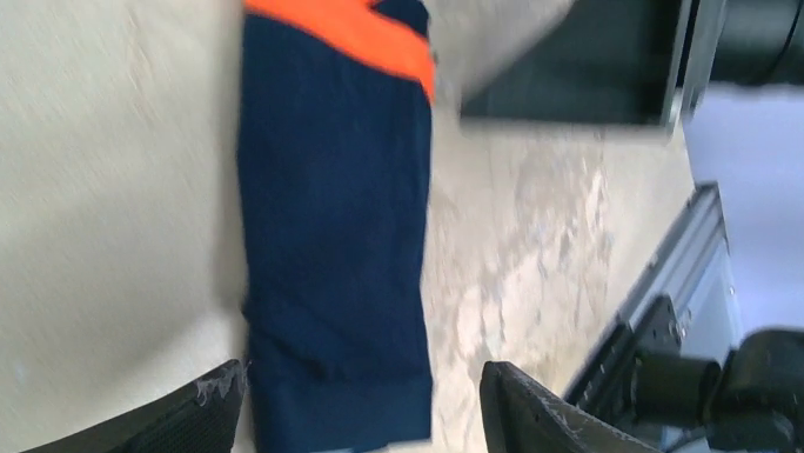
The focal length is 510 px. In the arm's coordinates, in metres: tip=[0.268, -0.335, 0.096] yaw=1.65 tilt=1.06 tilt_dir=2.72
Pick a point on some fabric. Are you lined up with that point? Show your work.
Fabric: at (337, 59)
Where the gripper would land if it went straight down: (265, 356)
Error right in the picture ≈ 0.031 m
Error up in the picture ≈ 0.130 m
Picture right, in the arm's axes = (cos(yaw), sin(yaw)) = (cos(1.65), sin(1.65)) = (-0.079, 0.997)
Picture up, in the arm's axes = (-sin(yaw), cos(yaw)) = (-0.997, -0.079)
Move = error right * picture right + error up * picture up = 0.031 * (-0.079, 0.997) + 0.130 * (-0.997, -0.079) = (-0.132, 0.021) m
New position = tip + move = (0.268, -0.335) + (-0.132, 0.021) = (0.136, -0.314) m
Length of the move = sqrt((-0.132)^2 + 0.021^2) = 0.134 m
Lined up (within 0.02 m)? 0.134 >= 0.02, so no
